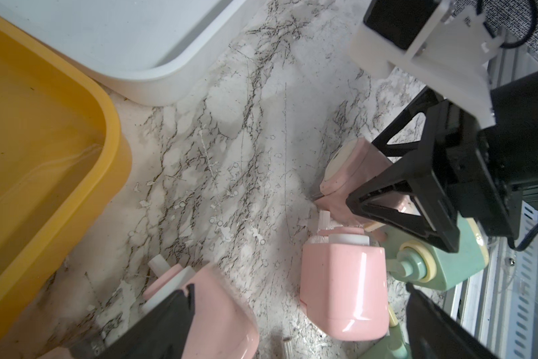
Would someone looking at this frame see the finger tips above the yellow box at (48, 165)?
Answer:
No
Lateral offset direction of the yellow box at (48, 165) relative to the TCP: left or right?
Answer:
Left
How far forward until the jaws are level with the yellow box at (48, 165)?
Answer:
11 cm
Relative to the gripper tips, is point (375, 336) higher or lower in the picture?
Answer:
Lower
